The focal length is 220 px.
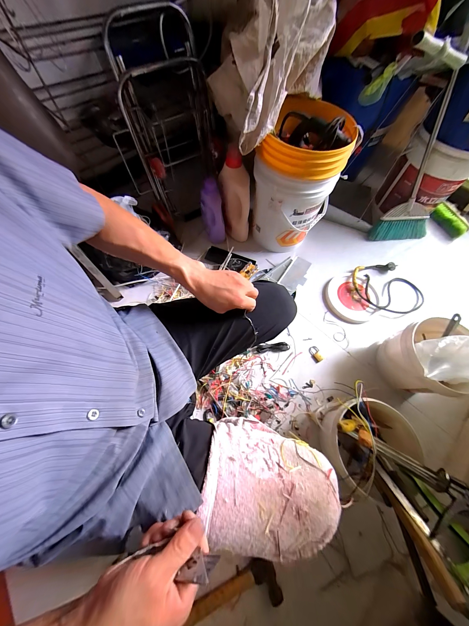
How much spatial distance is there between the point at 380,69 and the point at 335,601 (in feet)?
4.786

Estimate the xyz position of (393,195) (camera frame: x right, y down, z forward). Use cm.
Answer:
(76.4, -56.5, 103.1)

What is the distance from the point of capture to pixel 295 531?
1.105 feet

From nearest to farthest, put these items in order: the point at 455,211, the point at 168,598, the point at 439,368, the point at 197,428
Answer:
1. the point at 168,598
2. the point at 197,428
3. the point at 439,368
4. the point at 455,211

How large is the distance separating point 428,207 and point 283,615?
151.6 centimetres

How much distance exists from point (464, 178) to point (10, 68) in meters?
1.576

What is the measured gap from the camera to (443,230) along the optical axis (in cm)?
112.8

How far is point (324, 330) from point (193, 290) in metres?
0.647

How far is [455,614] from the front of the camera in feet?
1.570

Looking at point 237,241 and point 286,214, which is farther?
point 237,241

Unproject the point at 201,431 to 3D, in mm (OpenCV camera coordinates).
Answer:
(-60, 215, 425)

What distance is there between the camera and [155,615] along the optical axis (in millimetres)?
225

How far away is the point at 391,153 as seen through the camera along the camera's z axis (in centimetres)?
103.4

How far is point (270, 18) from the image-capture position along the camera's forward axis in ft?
1.369

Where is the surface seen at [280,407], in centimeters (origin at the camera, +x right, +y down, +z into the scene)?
(15.5, 31.2, 76.3)

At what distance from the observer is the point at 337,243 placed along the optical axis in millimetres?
1052

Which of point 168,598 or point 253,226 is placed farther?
point 253,226

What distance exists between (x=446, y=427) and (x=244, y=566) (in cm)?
78.5

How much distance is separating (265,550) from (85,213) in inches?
20.60

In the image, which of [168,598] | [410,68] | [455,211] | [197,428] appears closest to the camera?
[168,598]

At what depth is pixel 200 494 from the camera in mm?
329

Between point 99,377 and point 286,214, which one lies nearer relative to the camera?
point 99,377

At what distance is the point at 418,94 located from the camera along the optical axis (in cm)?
101.2
